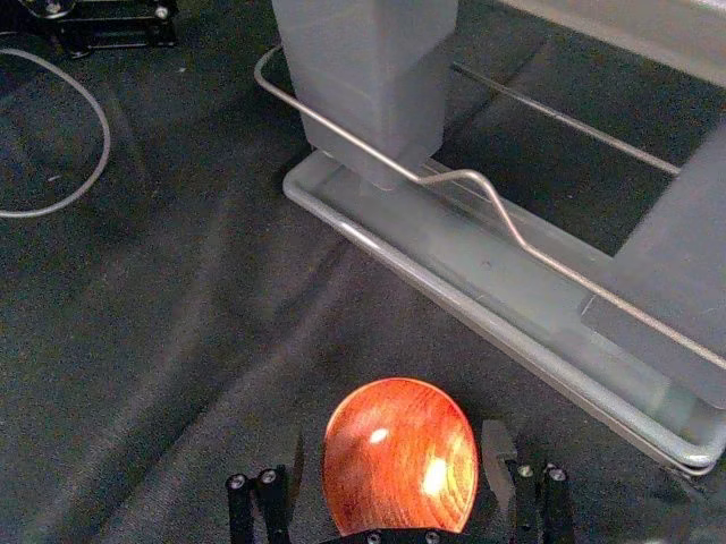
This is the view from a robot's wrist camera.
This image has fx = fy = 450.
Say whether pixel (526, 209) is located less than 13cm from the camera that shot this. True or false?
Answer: False
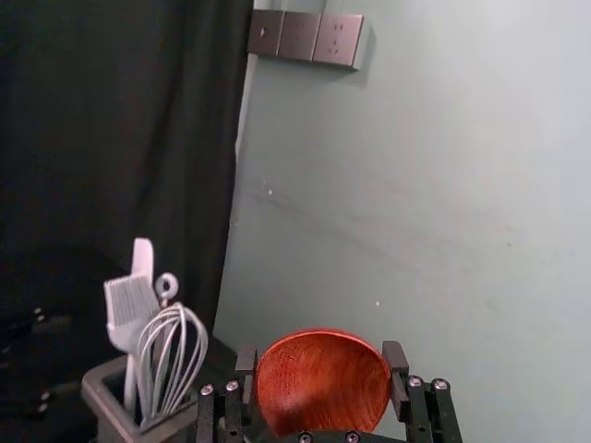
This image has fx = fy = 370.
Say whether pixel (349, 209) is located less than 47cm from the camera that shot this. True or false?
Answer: False
